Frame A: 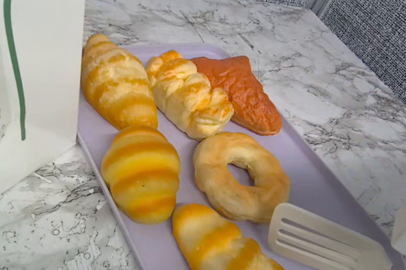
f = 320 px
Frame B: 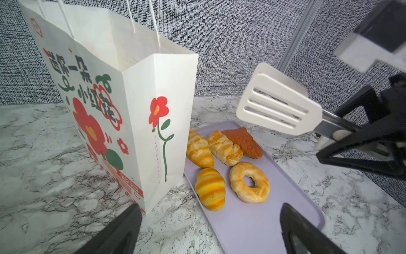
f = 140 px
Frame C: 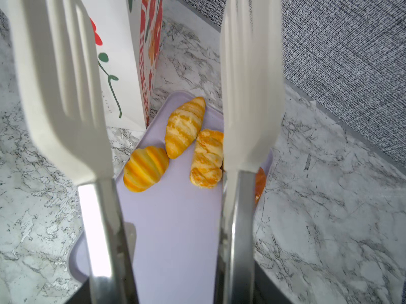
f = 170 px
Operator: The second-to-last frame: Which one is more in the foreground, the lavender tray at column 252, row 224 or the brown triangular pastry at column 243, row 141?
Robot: Of the brown triangular pastry at column 243, row 141 and the lavender tray at column 252, row 224, the one nearer the lens is the lavender tray.
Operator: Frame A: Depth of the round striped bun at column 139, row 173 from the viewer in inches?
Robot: The round striped bun at column 139, row 173 appears at a camera distance of 10.2 inches.
